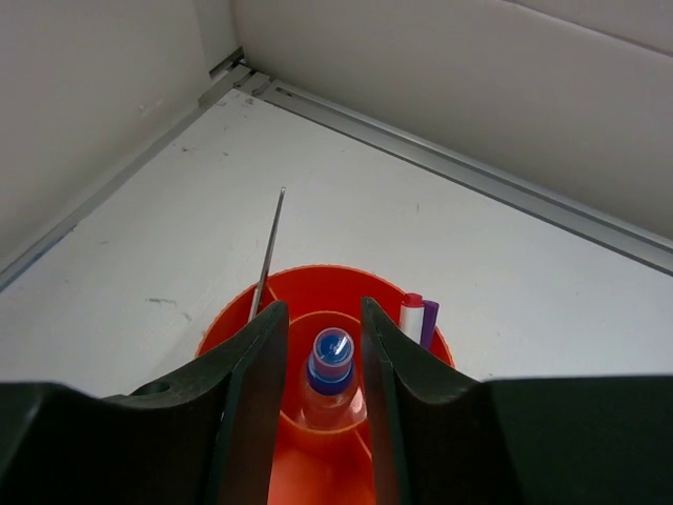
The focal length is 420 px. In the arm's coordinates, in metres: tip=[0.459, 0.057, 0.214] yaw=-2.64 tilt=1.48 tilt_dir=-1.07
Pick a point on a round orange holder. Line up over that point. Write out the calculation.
Round orange holder: pixel (321, 467)
Spot straight below the gripper: (325, 353)
Gap right in the picture ≈ -0.003 m
Gap up in the picture ≈ -0.029 m
Picture right, in the arm's axes = (cos(yaw), sin(yaw)) = (cos(-2.64), sin(-2.64)) = (-0.877, -0.481)
Picture up, in the arm's axes = (-sin(yaw), cos(yaw)) = (0.481, -0.877)
Move = gap right * picture right + gap up * picture up = -0.003 * (-0.877, -0.481) + (-0.029) * (0.481, -0.877) = (-0.011, 0.027) m
New position = tip + move = (0.459, 0.057) + (-0.011, 0.027) = (0.448, 0.084) m
Distance to move = sqrt((-0.011)^2 + 0.027^2) = 0.029 m
Lined up before moving (within 0.02 m)? 0.029 >= 0.02, so no
